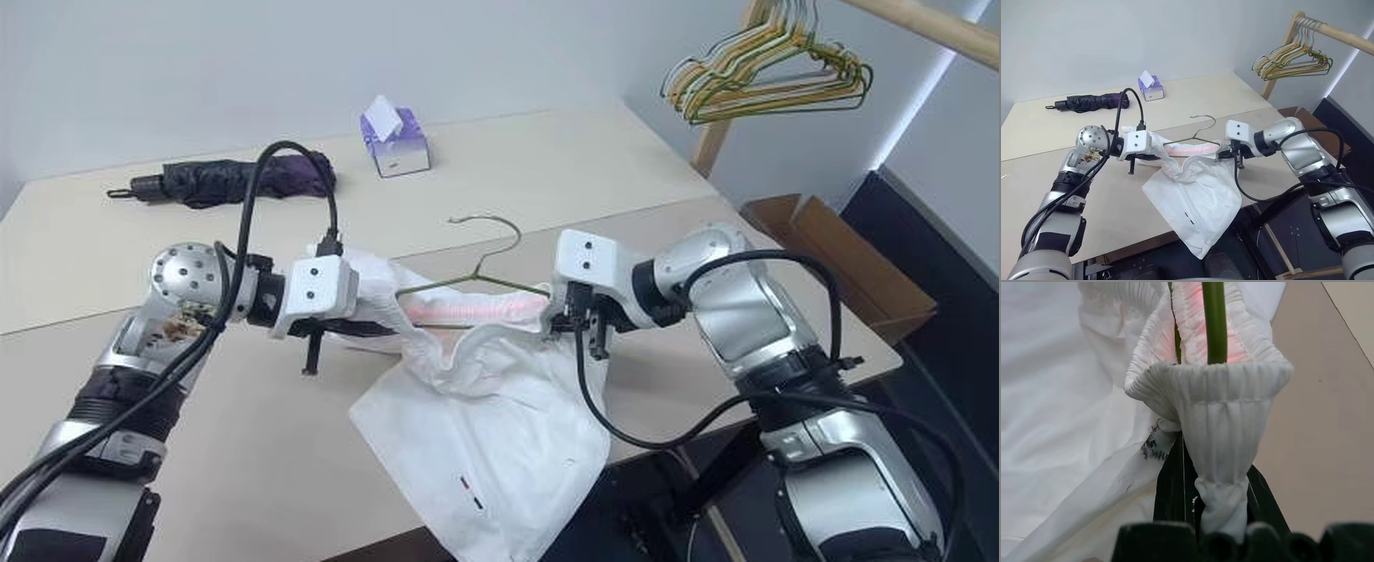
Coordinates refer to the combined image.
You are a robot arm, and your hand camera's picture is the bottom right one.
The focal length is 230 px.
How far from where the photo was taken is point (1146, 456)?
9.9 cm

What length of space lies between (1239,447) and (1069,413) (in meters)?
0.153

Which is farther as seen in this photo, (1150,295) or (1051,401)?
(1051,401)

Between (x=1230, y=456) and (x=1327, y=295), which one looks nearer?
(x=1230, y=456)

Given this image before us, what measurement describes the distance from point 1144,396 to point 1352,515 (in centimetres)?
23.4

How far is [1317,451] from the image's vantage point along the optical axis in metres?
0.217

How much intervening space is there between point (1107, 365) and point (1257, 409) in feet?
0.473

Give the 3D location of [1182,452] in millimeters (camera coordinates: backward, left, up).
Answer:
(-73, 1, -10)

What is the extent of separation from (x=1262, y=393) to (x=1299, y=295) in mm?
265

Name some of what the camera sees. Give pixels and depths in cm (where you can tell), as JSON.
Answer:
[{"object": "gathered hem", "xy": [1216, 393], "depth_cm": 5.6}, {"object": "hanger wire", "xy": [1214, 323]}]

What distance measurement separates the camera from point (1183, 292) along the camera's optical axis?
88 mm

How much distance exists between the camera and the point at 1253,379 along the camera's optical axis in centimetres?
5.6

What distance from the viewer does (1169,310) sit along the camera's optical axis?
9.3 centimetres

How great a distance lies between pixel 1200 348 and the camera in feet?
0.255

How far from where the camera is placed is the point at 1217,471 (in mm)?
61

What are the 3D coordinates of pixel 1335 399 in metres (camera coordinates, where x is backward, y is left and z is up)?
(-0.237, -0.153, 0.023)

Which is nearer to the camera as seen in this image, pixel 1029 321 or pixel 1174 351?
pixel 1174 351

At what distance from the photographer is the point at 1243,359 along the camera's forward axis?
0.073 meters
